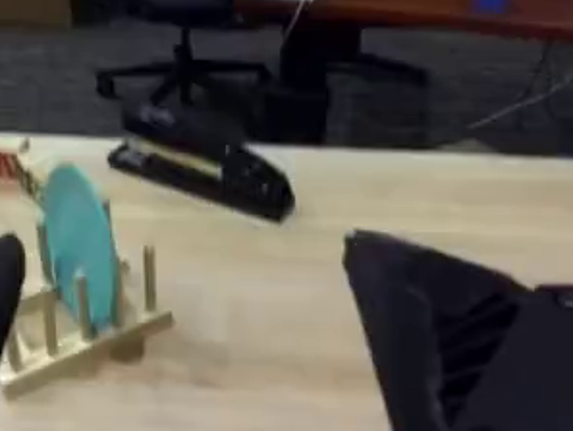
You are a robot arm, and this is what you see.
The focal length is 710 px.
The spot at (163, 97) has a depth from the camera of 258 centimeters.
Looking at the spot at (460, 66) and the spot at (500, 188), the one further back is the spot at (460, 66).
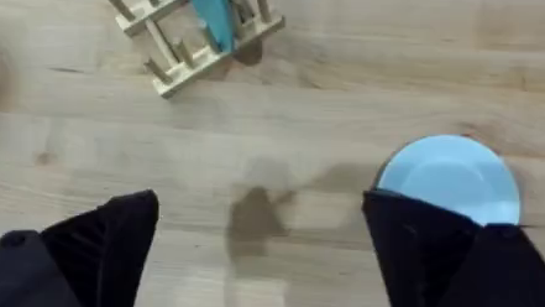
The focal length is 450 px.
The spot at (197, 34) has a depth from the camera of 41 centimeters.
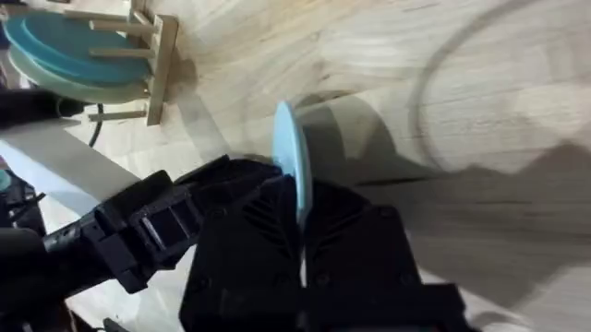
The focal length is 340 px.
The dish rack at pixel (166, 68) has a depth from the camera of 35 centimeters.
